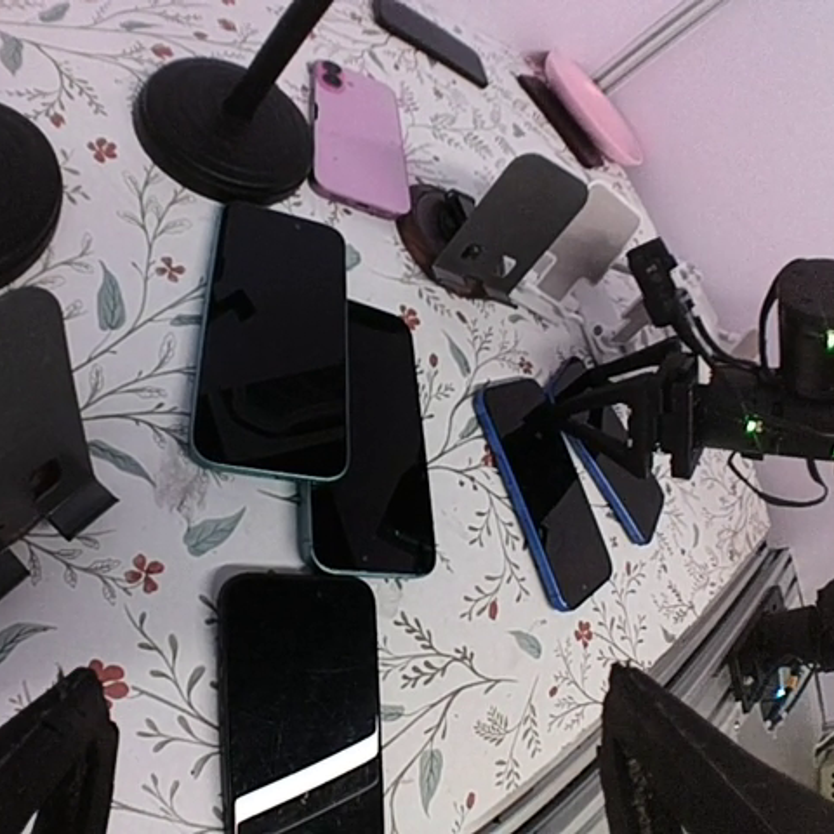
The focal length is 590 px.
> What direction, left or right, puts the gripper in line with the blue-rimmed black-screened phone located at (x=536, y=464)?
right
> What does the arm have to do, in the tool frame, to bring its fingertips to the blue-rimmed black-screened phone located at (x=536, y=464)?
right: 11.3 cm, down: 9.9 cm, forward: 24.7 cm
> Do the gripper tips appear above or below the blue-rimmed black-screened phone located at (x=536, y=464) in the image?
below
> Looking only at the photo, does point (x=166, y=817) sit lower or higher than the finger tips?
lower
